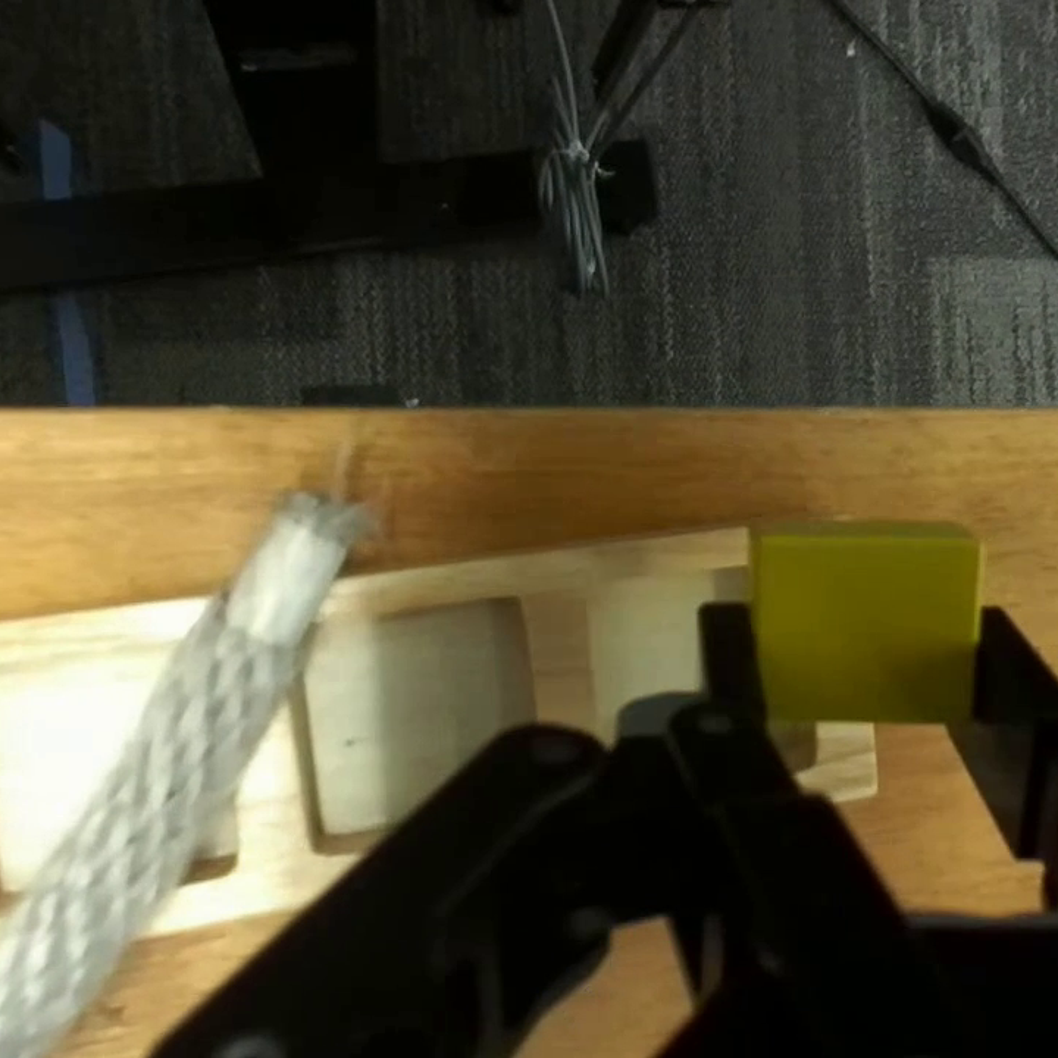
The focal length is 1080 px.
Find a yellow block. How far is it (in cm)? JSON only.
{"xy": [869, 585], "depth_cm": 15.1}
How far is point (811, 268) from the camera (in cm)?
115.7
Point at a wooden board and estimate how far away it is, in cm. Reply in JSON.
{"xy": [463, 648], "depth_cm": 19.0}
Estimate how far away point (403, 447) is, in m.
0.191
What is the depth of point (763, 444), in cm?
20.8
